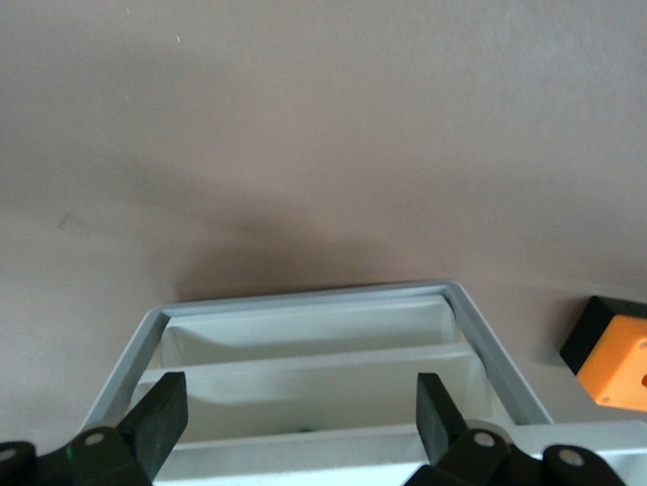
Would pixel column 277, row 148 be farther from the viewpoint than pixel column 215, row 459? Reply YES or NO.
YES.
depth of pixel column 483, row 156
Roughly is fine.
About 31 centimetres.
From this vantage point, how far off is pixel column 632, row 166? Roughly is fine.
About 32 centimetres.
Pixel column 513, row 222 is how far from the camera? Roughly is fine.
About 34 centimetres.
